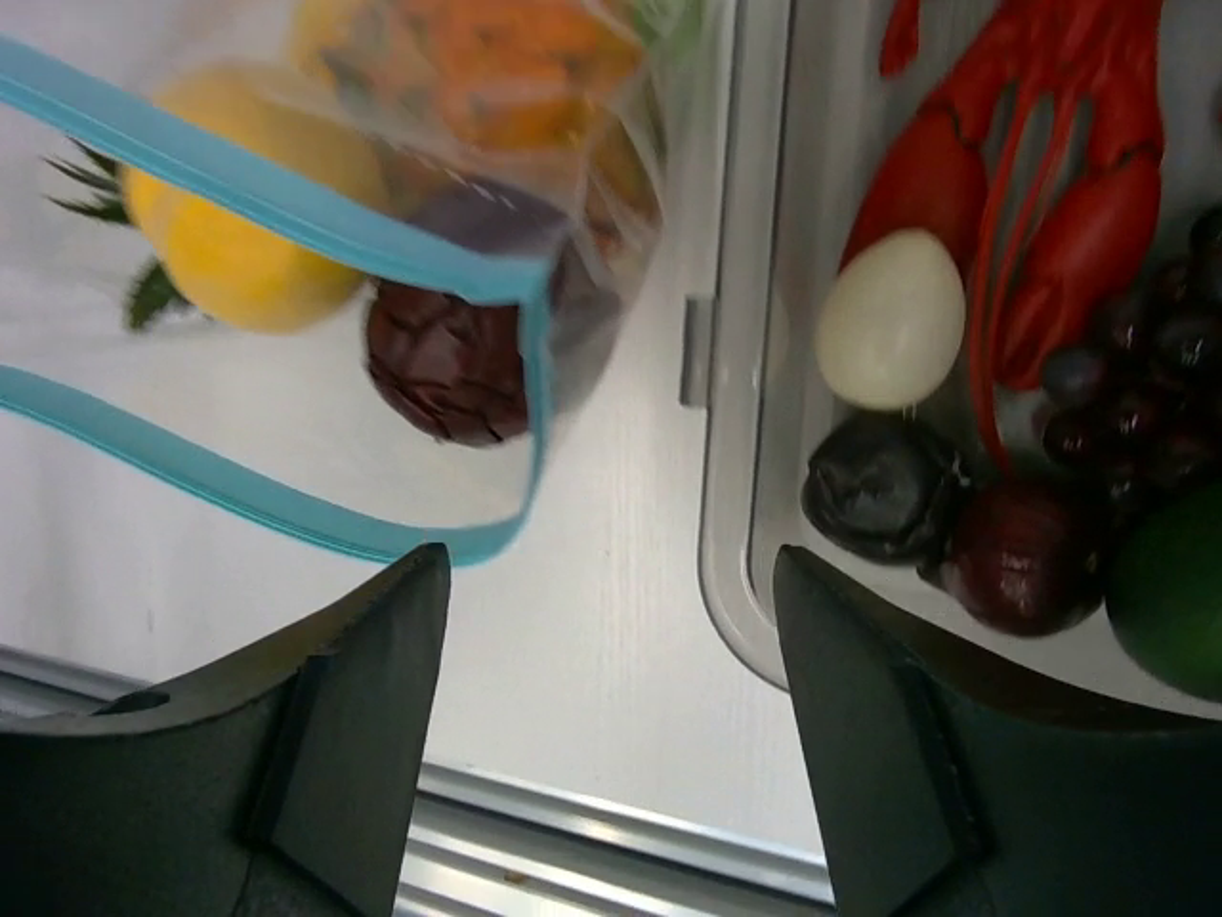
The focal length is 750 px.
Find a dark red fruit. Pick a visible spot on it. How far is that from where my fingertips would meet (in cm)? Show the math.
Where the fingertips would meet: at (609, 564), depth ≈ 14.9 cm
Dark red fruit: at (1024, 554), depth ≈ 23.3 cm
Forward = object depth - fingertip depth = 23.3 - 14.9 = 8.4 cm
Right of the fingertips ≈ 12.9 cm
Down from the fingertips ≈ 0.8 cm
Total distance = √(forward² + right² + down²) = √(8.4² + 12.9² + 0.8²) = 15.4 cm
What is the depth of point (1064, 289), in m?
0.249
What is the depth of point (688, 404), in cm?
22.6
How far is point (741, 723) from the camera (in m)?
0.340
